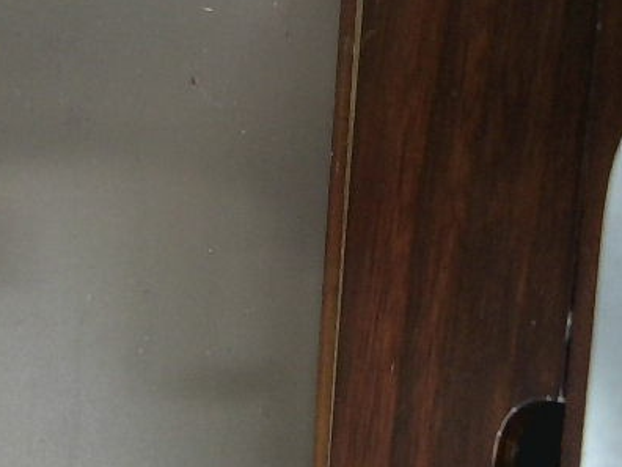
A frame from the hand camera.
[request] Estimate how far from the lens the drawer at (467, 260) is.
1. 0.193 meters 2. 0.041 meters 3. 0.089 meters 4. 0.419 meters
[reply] 1
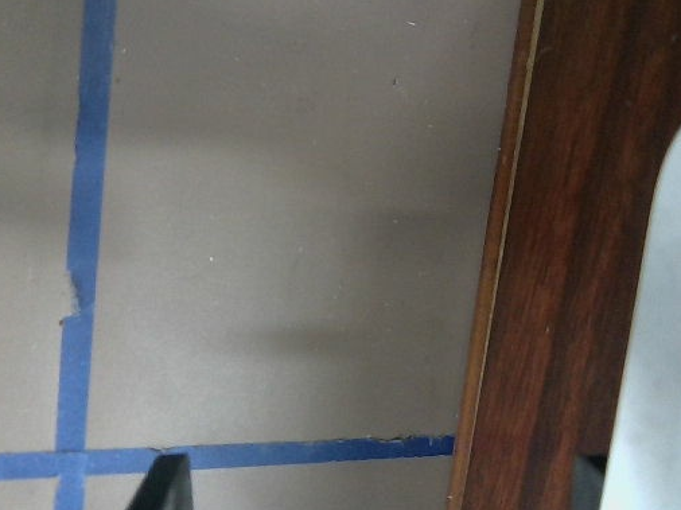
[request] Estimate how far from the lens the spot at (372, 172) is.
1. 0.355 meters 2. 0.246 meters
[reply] 2
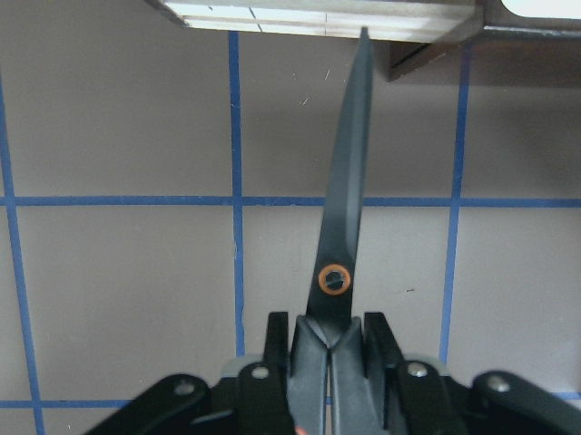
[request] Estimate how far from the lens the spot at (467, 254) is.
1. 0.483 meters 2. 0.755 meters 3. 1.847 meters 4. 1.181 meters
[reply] 1
